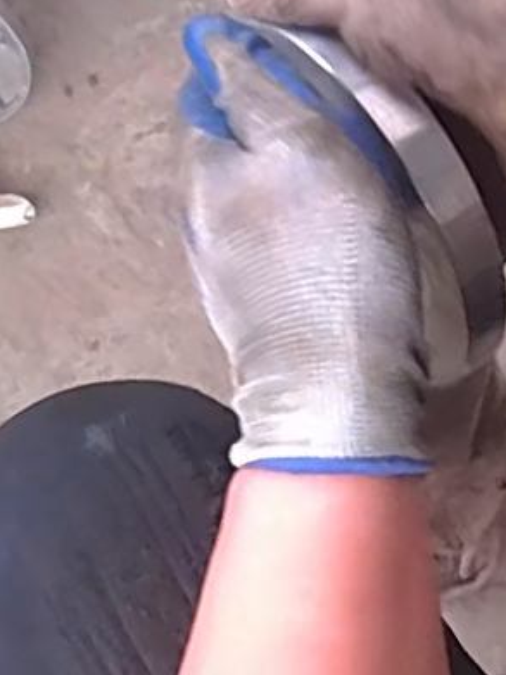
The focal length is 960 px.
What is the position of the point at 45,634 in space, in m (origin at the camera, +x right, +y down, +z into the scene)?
(-0.068, 0.097, 0.330)

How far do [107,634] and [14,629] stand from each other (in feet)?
0.13

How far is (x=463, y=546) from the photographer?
0.81m

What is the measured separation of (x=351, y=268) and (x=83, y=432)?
0.13 meters

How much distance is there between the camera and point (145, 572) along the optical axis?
12.71 inches

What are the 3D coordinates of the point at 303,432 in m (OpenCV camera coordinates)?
(0.014, 0.026, 0.271)

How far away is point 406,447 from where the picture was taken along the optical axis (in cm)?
27.8

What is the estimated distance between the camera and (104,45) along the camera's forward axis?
1023mm

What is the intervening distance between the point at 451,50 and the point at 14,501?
217mm

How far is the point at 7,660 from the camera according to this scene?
1.126 feet

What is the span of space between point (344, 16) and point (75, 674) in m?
0.24

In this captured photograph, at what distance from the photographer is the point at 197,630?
290 mm

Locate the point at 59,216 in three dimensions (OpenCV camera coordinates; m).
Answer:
(-0.194, -0.123, 0.974)

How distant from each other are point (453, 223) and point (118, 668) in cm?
18.8

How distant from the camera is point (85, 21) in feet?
3.38

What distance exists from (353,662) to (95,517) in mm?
106

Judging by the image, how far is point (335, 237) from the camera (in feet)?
0.89

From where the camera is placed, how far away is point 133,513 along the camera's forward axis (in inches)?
13.00
